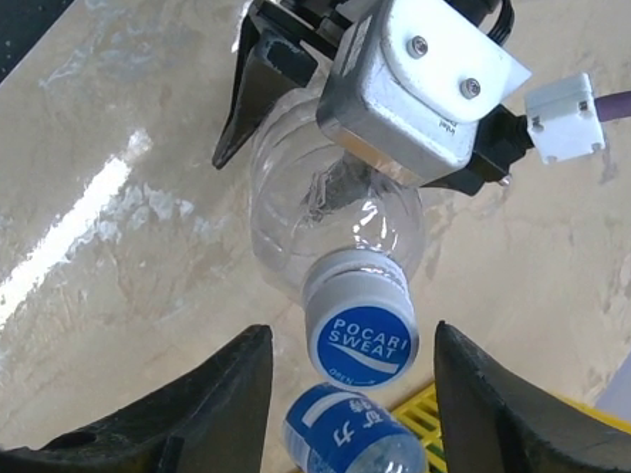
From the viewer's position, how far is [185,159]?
376 millimetres

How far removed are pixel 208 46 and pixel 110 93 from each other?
0.07 m

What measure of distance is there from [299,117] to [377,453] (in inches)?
7.38

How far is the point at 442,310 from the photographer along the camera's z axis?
515 mm

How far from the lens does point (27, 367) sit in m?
0.36

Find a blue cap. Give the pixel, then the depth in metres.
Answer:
(363, 335), 0.142 metres

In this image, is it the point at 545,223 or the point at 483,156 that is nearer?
the point at 483,156

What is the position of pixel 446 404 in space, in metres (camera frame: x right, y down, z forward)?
(0.028, 0.036, 0.117)

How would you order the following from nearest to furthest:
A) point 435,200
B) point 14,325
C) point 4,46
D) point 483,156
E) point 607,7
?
point 483,156 → point 4,46 → point 14,325 → point 435,200 → point 607,7

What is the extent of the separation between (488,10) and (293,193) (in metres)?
0.12

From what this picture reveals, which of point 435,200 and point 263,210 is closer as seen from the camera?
point 263,210

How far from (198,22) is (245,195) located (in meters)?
0.11

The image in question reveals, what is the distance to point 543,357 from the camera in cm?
60.7

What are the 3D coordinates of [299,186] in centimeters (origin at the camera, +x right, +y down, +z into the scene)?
(-0.5, -1.6, 18.4)

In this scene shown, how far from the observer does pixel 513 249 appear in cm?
54.1

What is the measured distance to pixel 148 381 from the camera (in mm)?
399

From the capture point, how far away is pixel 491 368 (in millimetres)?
107

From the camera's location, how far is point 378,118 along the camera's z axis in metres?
0.15
